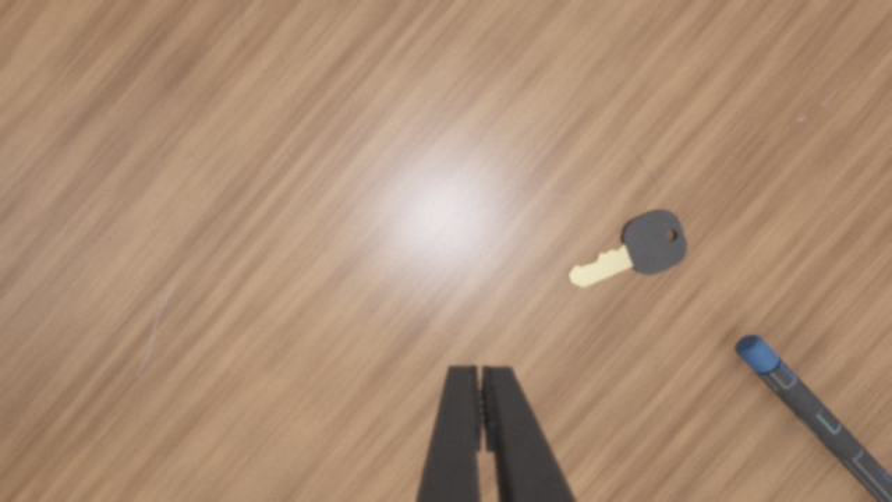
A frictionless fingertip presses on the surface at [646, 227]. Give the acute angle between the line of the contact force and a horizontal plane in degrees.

Roughly 90 degrees.

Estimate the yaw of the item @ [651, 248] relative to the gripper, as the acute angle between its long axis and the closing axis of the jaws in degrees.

Roughly 24 degrees.

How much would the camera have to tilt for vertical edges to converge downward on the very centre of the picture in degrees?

Roughly 6 degrees.

